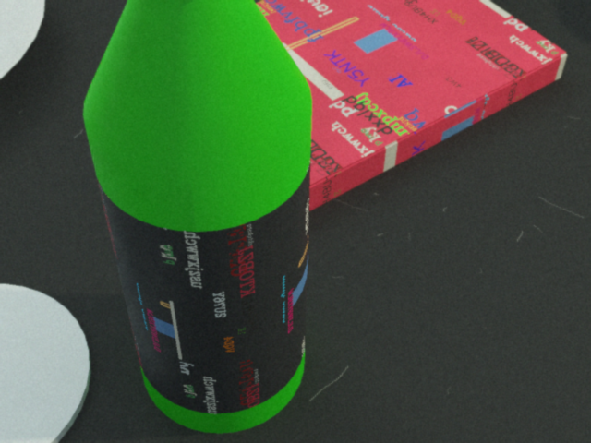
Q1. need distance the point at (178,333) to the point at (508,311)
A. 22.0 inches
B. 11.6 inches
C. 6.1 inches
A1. C

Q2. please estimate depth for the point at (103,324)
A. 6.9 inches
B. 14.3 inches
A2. B

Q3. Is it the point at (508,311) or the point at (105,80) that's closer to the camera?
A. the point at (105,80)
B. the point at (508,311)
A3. A

